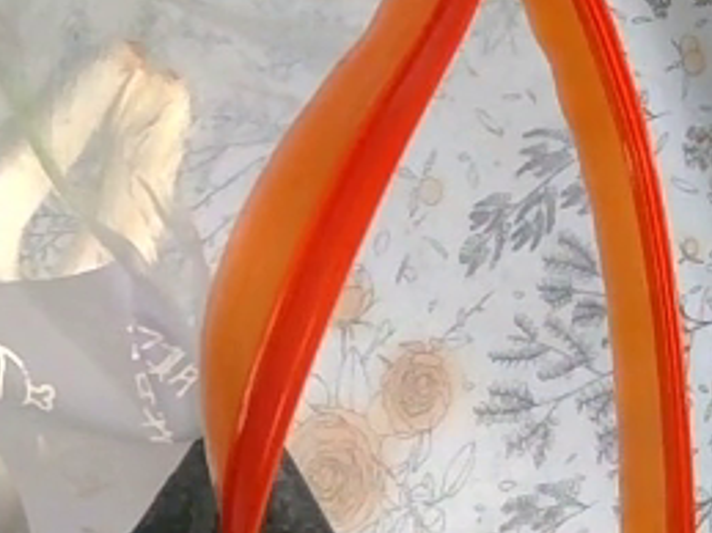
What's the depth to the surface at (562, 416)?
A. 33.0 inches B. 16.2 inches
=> B
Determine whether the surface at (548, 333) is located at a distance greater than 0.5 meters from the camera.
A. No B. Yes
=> A
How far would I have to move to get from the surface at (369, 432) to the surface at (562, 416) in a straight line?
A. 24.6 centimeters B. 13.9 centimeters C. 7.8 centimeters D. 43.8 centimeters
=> C
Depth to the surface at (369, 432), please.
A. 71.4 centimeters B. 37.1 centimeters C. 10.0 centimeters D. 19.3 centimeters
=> B
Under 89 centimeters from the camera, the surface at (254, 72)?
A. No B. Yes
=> B
